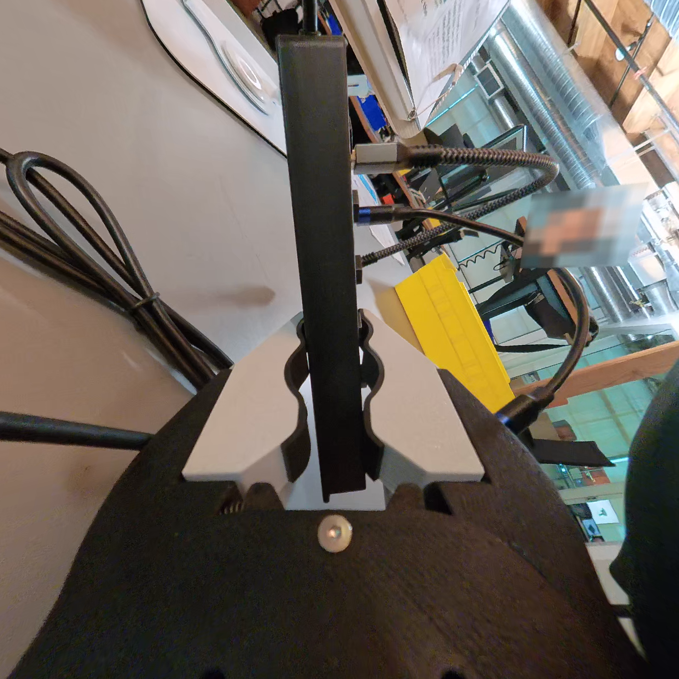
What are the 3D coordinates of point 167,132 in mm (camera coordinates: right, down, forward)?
(-111, -134, 184)

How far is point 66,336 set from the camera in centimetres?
9.7

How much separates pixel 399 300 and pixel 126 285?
17.95 inches

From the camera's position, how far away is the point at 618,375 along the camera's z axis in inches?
91.04

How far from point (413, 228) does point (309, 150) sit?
75.39 inches

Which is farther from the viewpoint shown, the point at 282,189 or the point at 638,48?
the point at 638,48

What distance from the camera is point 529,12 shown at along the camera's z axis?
3954mm

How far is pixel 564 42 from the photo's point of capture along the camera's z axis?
149.56 inches

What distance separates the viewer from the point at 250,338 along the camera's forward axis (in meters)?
0.170

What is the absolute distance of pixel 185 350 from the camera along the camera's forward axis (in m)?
0.120

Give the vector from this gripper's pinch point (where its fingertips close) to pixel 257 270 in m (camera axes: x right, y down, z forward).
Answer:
(-0.058, -0.035, 0.050)

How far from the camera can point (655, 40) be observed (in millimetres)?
3052

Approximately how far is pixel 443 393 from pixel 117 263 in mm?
130

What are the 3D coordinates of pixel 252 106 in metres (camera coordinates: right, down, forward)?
(-0.095, -0.254, 0.311)

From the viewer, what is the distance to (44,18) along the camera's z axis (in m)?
0.141

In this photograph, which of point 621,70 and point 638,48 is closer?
point 638,48

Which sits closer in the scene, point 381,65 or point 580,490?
point 381,65

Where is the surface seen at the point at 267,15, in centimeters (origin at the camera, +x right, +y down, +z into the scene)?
(-93.5, -422.5, 371.8)

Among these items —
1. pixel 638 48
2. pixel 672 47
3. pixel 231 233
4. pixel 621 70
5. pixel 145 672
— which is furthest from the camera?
pixel 621 70

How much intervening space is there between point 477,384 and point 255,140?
1.476 feet

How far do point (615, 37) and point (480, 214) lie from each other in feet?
16.329

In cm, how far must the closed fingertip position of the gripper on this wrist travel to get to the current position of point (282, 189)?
20.9

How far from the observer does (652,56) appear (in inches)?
124.74

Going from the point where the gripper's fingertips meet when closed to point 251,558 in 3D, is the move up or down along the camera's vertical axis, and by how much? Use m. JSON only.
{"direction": "down", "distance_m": 0.051}

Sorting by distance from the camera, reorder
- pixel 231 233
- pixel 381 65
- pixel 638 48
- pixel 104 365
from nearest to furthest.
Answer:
pixel 104 365 < pixel 231 233 < pixel 381 65 < pixel 638 48

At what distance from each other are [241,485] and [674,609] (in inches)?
3.53

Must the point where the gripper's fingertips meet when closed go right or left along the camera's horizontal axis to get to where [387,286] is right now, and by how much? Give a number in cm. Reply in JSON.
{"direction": "right", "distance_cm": 8.2}
